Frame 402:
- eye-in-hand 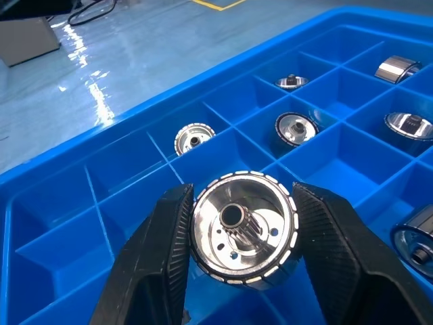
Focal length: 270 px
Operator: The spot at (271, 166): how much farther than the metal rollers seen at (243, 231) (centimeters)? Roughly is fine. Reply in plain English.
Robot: The gap is 8 cm.
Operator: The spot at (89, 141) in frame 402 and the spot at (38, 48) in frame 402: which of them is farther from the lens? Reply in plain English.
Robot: The spot at (38, 48) in frame 402, I'd say.
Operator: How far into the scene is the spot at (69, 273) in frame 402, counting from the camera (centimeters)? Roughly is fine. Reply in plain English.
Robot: Close to 18 cm.
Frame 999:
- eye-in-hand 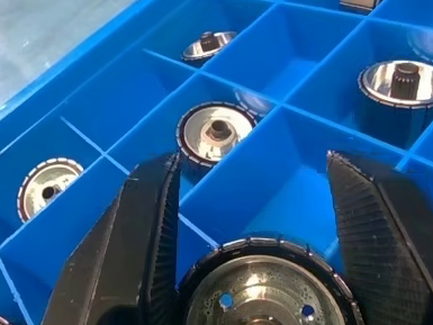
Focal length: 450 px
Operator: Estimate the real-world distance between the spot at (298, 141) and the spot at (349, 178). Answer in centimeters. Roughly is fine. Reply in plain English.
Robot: Close to 9 cm.
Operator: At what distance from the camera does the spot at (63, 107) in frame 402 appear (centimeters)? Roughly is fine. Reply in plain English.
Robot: 39 cm from the camera.
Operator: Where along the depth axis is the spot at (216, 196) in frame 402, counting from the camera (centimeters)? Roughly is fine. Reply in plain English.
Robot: Looks like 10 cm.
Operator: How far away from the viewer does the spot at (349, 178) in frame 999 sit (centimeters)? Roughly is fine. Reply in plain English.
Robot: It's 9 cm away.
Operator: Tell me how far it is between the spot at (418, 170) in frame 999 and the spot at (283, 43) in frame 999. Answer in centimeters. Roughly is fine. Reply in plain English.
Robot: Roughly 11 cm in a straight line.
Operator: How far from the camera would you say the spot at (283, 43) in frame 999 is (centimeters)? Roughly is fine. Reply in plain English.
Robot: Somewhere near 23 cm.
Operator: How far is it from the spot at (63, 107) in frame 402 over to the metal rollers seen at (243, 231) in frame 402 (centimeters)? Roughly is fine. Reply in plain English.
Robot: About 39 cm.
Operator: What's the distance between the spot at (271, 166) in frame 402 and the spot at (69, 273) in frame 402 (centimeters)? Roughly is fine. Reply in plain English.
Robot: 15 cm
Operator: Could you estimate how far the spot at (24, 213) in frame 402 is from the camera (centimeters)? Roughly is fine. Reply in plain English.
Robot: The depth is 19 cm.
